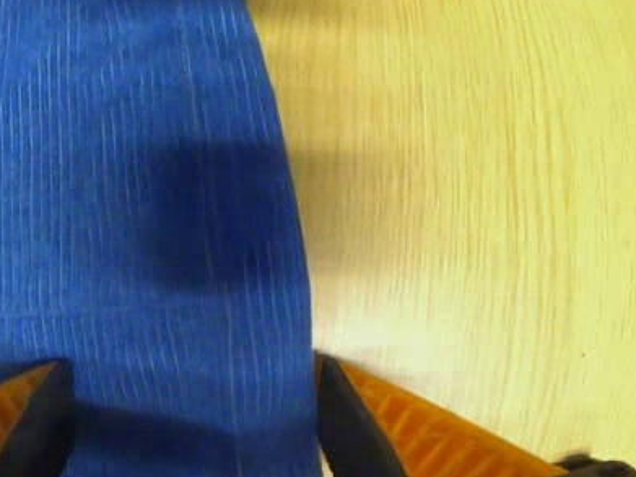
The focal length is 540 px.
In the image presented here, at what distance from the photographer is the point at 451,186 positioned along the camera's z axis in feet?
0.510

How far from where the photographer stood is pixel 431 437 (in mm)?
115

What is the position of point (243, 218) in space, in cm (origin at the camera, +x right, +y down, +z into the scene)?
(-2.0, -0.6, 13.7)

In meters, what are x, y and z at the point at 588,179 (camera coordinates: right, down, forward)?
(0.098, -0.020, 0.166)

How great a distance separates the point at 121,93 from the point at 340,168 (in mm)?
68

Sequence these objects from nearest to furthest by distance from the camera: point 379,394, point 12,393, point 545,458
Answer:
1. point 12,393
2. point 379,394
3. point 545,458

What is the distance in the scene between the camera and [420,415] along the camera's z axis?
12.4 cm

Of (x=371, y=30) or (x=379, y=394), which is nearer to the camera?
(x=379, y=394)

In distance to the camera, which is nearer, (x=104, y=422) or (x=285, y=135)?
(x=104, y=422)

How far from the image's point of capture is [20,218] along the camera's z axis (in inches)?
4.81

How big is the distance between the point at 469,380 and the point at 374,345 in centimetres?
3.4

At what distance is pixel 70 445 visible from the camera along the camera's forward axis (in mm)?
120

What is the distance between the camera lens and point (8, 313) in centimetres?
12.0

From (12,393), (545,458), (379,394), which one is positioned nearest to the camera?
(12,393)

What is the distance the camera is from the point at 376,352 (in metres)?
0.145

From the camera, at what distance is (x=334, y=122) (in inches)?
5.97

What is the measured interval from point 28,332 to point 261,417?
6.8 cm

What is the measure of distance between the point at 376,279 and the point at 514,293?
4.7 cm

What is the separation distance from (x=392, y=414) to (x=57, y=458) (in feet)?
0.282

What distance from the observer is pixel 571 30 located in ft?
0.582

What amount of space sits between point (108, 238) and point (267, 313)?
0.158ft

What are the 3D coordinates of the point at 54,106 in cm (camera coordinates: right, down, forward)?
(-7.3, -4.2, 12.7)

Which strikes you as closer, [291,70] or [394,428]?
[394,428]
